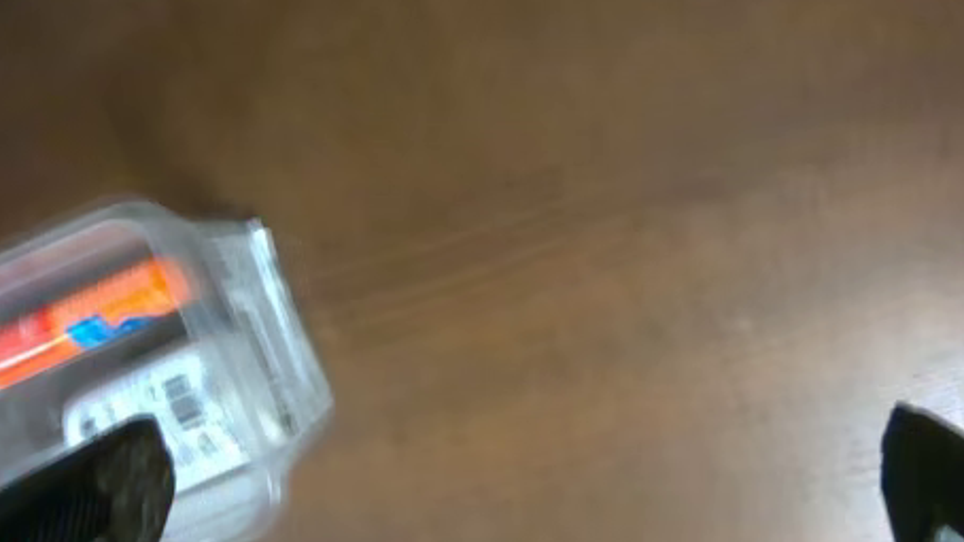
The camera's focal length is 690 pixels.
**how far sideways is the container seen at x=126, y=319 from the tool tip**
Left 0.179 m.

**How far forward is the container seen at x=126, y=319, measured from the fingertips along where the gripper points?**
Roughly 0.200 m.

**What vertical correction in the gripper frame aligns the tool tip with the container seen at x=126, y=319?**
Down 0.114 m.

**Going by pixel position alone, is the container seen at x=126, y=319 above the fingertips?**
Yes.

